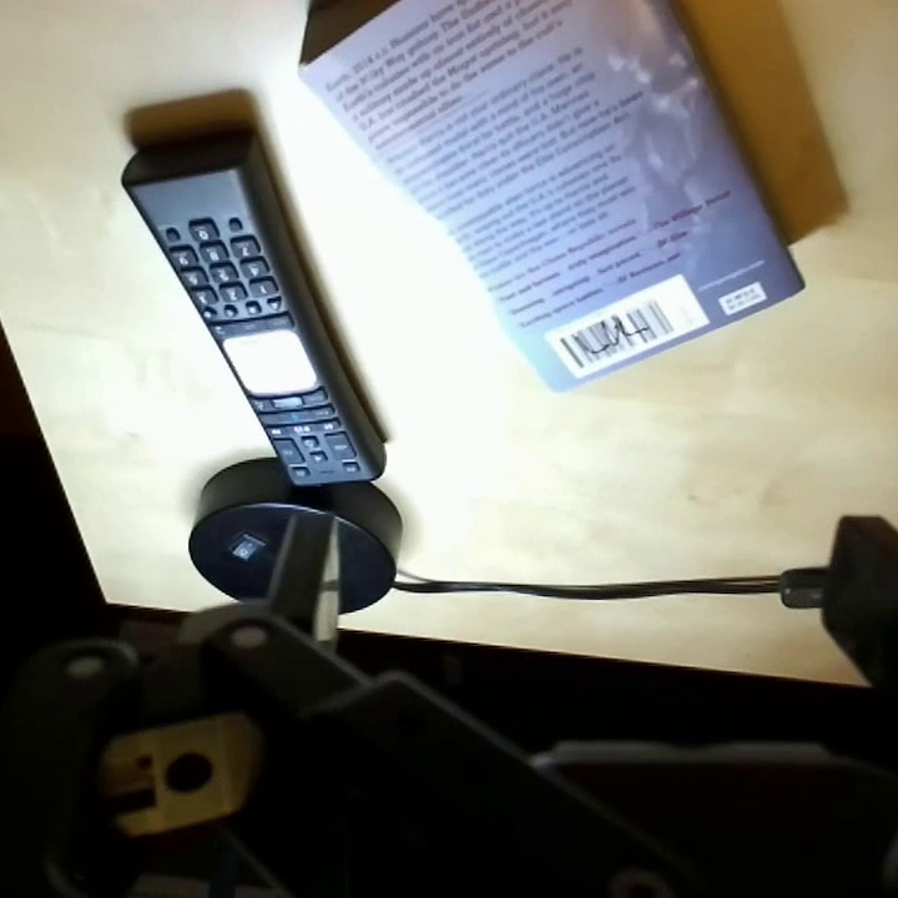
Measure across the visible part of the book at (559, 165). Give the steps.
Physical size ≈ 9.3 cm
Opposite edges: (439, 223), (711, 93)
Size in the image = √((711 − 439)² + (223 − 93)²) = 301 px
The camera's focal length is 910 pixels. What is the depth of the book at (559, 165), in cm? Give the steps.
Depth = focal length × physical size / size in the image = 910 × 9.3 / 301 = 28.1 cm
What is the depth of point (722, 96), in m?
0.307
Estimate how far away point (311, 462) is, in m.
0.441
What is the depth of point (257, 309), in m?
0.362
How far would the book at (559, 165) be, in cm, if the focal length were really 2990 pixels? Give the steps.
Depth = focal length × physical size / size in the image = 2990 × 9.3 / 301 = 92.4 cm
